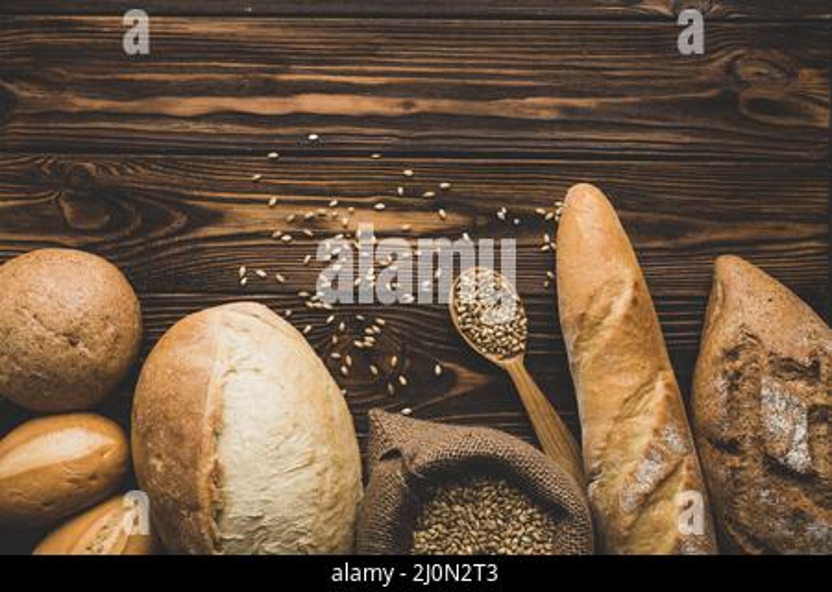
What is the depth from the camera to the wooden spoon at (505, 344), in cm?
107.6
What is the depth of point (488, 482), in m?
1.007
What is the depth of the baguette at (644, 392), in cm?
103.4
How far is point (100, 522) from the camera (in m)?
1.012
